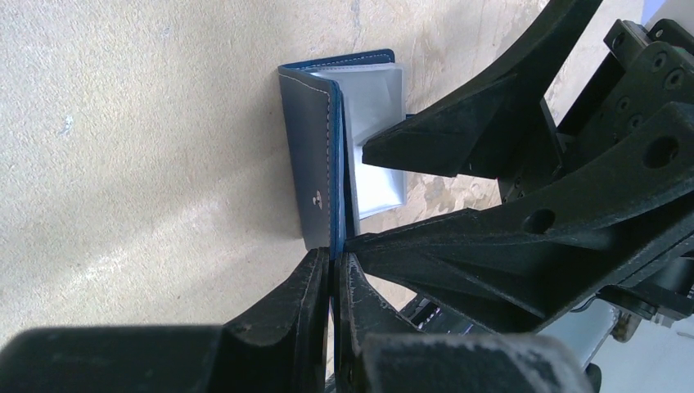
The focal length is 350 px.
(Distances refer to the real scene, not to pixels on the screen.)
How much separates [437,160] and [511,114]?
4.3 cm

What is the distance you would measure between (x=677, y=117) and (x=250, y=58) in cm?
16.3

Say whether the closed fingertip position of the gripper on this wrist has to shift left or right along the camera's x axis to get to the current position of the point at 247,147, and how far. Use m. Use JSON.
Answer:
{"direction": "left", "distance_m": 0.047}

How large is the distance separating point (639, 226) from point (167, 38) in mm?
184

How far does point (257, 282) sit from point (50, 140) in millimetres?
122

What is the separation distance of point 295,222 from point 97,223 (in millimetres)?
99

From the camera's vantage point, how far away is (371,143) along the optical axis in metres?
0.190

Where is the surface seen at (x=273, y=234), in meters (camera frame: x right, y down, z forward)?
(-0.047, 0.021, 0.209)

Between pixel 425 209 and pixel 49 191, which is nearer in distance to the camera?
pixel 49 191

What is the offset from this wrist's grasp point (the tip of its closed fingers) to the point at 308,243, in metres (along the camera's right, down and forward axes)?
(-0.019, 0.003, 0.070)

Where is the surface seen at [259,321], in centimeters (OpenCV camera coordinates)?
(-2.0, 2.6, 7.4)

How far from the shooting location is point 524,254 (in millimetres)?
125

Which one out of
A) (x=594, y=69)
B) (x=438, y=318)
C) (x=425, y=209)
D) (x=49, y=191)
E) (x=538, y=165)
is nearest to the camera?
(x=49, y=191)

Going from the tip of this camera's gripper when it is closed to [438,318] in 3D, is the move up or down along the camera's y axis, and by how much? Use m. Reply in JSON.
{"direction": "down", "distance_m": 0.093}

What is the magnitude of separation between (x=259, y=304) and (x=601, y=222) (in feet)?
0.304

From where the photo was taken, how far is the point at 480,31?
26.7cm

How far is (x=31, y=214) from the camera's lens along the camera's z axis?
0.453 feet

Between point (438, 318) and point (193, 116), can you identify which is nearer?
point (193, 116)

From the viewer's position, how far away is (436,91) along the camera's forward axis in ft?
0.844

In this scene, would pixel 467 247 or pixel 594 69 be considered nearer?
pixel 467 247

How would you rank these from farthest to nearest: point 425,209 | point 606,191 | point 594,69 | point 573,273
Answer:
point 594,69 → point 425,209 → point 573,273 → point 606,191

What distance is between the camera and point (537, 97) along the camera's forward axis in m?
0.161

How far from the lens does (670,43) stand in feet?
0.378

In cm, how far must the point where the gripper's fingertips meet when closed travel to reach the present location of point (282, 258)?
7.9

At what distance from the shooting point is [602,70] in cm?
14.4

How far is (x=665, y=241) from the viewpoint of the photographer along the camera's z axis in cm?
9.3

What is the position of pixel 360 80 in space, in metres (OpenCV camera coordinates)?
(0.004, -0.066, 0.196)
